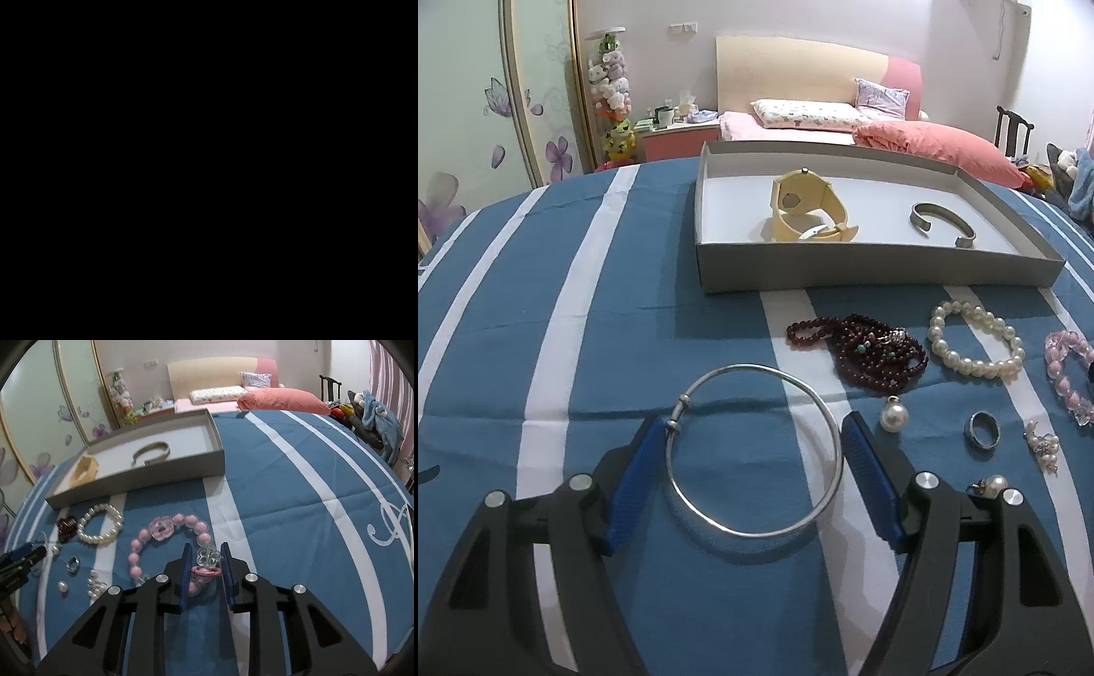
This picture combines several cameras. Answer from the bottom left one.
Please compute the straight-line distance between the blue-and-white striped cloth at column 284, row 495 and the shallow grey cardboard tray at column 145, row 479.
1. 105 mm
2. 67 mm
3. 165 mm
3
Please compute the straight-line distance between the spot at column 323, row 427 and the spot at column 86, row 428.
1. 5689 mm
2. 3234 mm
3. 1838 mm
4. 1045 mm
3
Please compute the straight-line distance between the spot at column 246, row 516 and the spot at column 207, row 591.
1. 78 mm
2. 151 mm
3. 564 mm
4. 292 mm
1
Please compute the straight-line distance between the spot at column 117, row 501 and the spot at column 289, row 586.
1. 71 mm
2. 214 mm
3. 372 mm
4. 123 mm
2
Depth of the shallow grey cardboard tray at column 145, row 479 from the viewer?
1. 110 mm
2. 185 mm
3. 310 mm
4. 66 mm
2
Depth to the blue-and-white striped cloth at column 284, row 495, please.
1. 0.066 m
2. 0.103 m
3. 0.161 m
3
